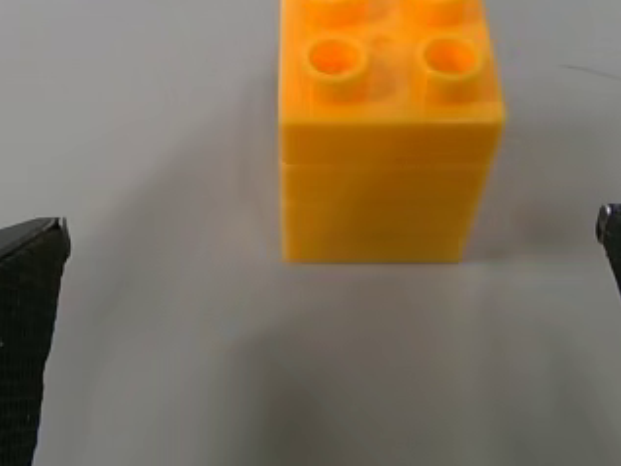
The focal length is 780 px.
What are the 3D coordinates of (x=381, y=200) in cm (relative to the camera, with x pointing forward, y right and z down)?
(11.9, 1.1, -0.5)

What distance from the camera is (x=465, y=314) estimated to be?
0.129 metres

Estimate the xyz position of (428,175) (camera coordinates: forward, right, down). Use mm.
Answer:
(114, 17, -9)

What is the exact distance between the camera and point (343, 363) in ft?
0.405

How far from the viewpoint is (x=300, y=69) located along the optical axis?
0.111 metres

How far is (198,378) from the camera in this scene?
0.119 meters

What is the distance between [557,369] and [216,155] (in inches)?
2.76

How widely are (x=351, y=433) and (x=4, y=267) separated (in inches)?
2.34

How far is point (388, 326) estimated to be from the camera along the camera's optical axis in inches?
5.03

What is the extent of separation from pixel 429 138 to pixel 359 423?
0.044m

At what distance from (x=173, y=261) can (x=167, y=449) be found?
0.033 meters

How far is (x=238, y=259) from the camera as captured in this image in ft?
0.436

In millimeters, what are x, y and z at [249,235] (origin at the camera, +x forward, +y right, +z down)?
(136, -11, 0)

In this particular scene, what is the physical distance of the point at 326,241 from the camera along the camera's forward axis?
0.128 m

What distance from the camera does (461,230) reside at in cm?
12.6

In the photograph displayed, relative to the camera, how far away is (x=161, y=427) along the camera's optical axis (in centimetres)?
11.3

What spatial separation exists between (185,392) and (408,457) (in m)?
0.034
